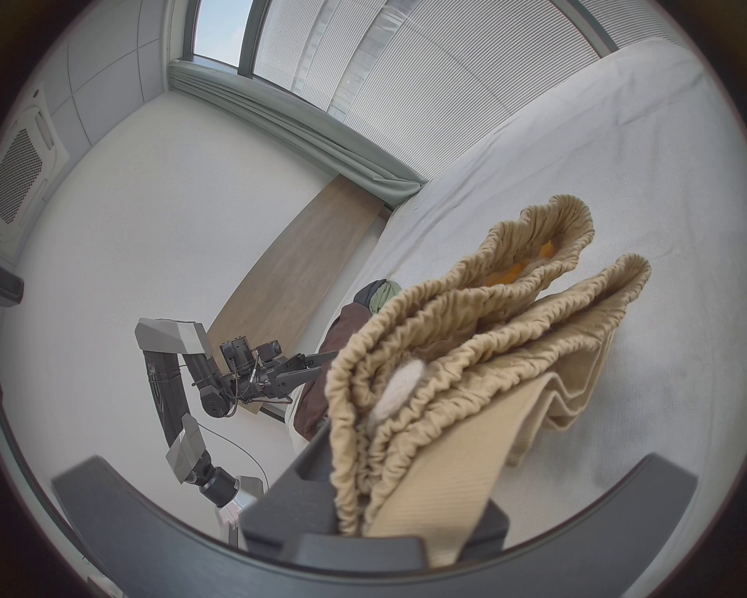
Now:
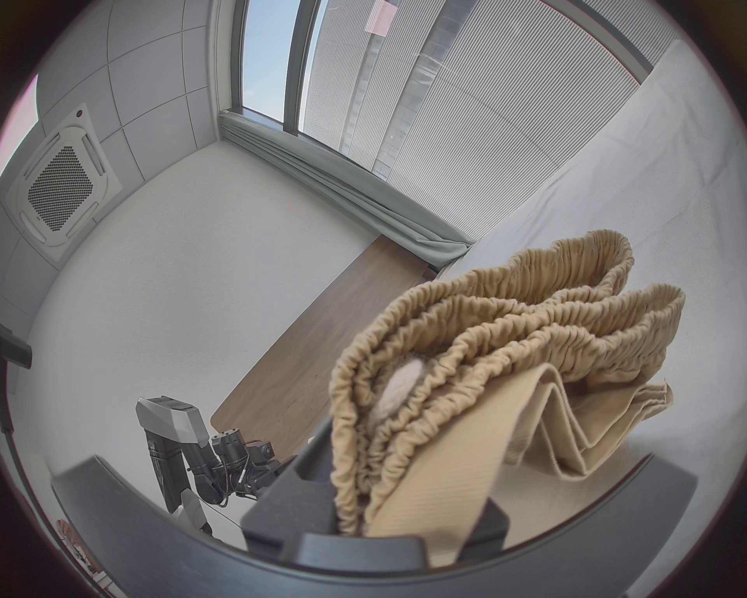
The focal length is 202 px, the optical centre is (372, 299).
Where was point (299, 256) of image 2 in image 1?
[258, 197]
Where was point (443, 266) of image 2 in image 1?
[397, 204]
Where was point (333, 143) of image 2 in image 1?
[286, 85]
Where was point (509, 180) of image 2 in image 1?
[462, 126]
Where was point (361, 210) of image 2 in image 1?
[319, 151]
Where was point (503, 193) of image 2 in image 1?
[456, 137]
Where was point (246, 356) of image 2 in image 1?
[215, 298]
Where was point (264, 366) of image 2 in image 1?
[234, 304]
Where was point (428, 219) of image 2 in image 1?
[385, 159]
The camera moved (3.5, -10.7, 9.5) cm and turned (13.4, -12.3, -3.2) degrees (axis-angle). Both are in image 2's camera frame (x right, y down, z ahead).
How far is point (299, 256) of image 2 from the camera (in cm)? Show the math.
Same point in image 1: (258, 197)
Lens distortion: too large to triangulate
Estimated depth ≈ 115.1 cm
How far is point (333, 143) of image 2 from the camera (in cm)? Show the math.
Same point in image 1: (286, 85)
Lens distortion: too large to triangulate
Estimated depth ≈ 117.7 cm
